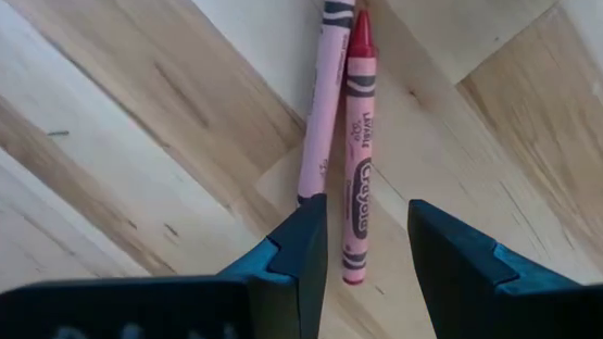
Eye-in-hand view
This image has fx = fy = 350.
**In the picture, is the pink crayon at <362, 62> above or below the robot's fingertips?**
The pink crayon at <362, 62> appears above the robot's fingertips in the picture.

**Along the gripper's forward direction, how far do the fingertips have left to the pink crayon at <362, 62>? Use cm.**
The pink crayon at <362, 62> is 1.1 cm ahead.

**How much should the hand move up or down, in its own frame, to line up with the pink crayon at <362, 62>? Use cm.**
Move the gripper 4.4 cm up.

